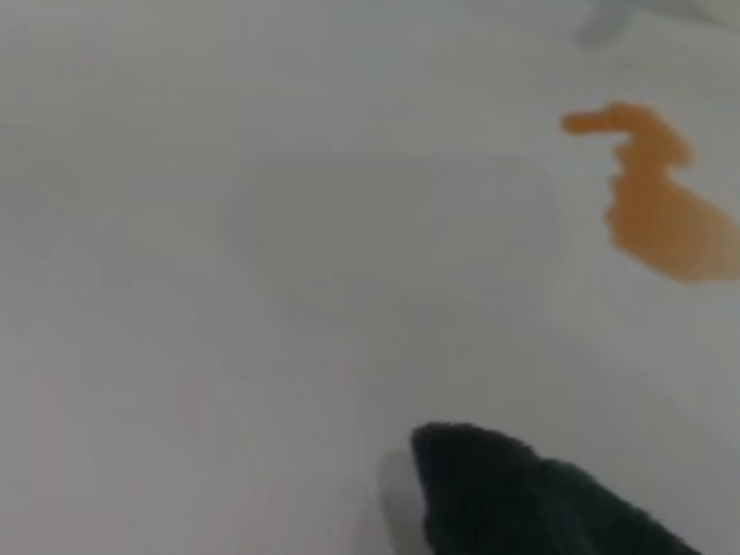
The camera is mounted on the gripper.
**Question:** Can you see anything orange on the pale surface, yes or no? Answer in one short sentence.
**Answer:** Yes, there is an orange shape on the pale surface.

**Question:** If you stretched a string from the spot at 399,211 straight to the spot at 662,184, how long would it be? Round it.
**Answer:** 3 in

**Question:** distance from camera to the spot at pixel 663,200? Round it.
**Answer:** 12 in

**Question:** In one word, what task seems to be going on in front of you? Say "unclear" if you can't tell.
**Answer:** Unclear

**Question:** In three-dimensional space, how far apart are the spot at 503,407 and the spot at pixel 663,200? Round it.
**Answer:** 4 in

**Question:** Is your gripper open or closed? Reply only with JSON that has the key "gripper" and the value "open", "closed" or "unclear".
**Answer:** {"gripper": "unclear"}

**Question:** What's the depth of the spot at 306,156 in this frame? Round it.
**Answer:** 12 in

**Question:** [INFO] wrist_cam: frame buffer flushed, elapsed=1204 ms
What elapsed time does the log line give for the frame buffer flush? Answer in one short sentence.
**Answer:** The log gives an elapsed time of 1204 ms.

